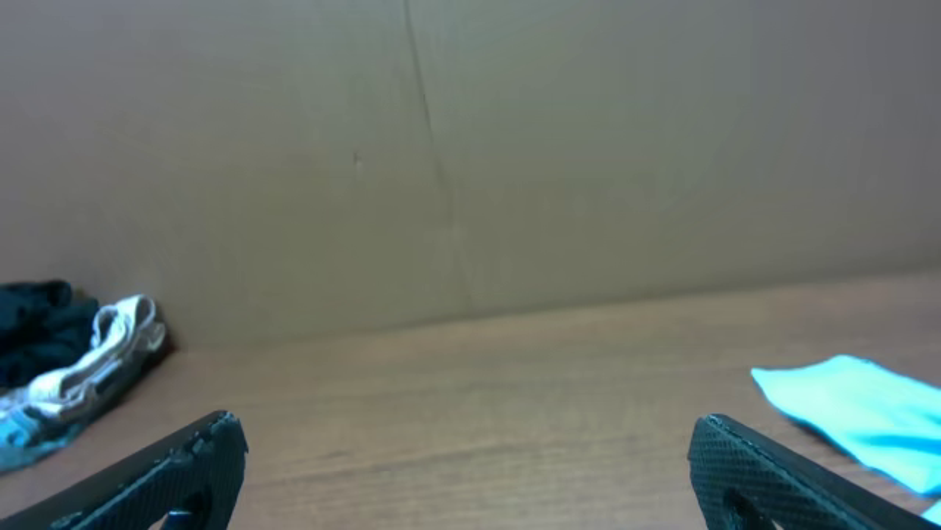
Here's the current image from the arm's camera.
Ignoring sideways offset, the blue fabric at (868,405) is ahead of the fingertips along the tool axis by 21.5 centimeters.
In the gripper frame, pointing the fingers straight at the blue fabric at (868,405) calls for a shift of 30.7 centimeters to the right and 17.9 centimeters down.
